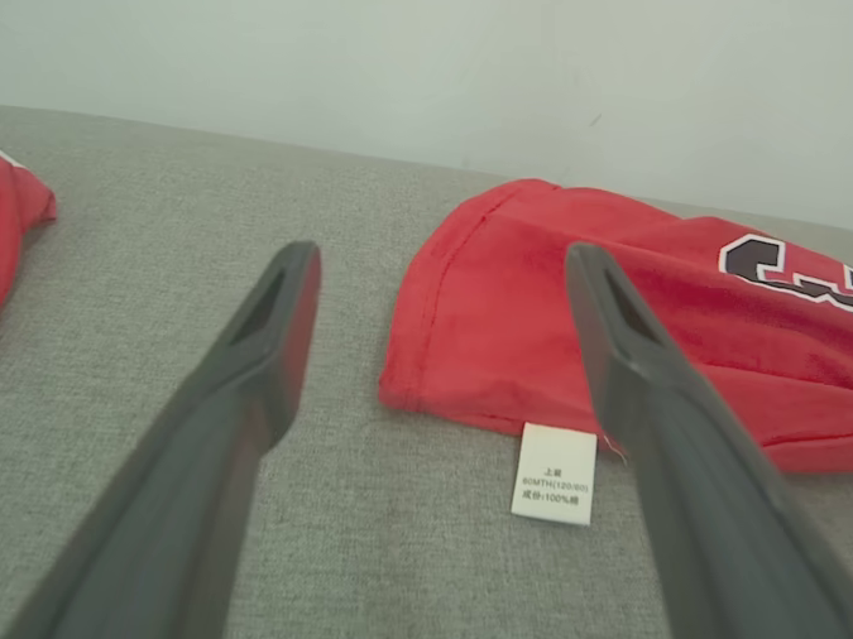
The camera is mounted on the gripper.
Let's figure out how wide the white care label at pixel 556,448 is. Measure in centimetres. 2.6 centimetres.
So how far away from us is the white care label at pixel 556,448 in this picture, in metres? 0.216 metres.
